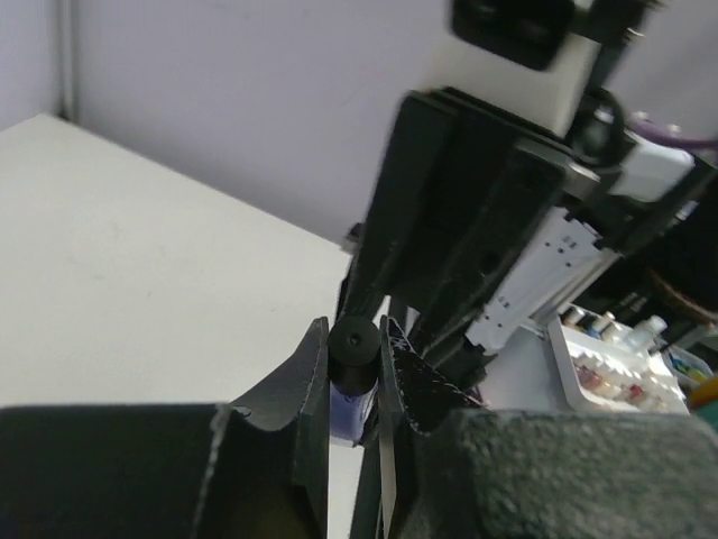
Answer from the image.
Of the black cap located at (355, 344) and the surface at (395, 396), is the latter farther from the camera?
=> No
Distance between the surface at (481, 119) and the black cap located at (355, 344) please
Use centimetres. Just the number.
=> 9.5
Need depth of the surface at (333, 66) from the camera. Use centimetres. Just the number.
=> 69.7
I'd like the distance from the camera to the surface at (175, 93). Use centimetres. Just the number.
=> 76.3
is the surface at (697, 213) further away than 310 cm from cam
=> No
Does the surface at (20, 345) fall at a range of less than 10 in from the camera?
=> No
